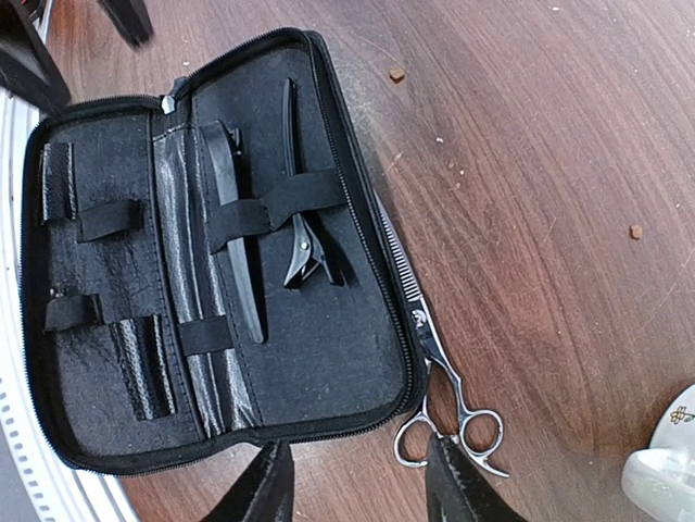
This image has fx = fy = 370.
### Quick check: fingertips to the scissors at pixel (x=436, y=356), along the approach axis, how far?
(1) 7.7 centimetres (2) 14.4 centimetres
(1) 7.7 centimetres

### right shift needed to reach the scissors at pixel (x=436, y=356)?
(1) No (2) Yes
(2) Yes

### What's the horizontal offset of the black zip case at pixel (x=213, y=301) from the tool tip in this view?
(1) 7.4 centimetres left (2) 7.4 centimetres right
(1) 7.4 centimetres left

### Along the approach direction, how far is the black zip case past the fingertips?
(1) 6.4 centimetres (2) 9.4 centimetres
(2) 9.4 centimetres

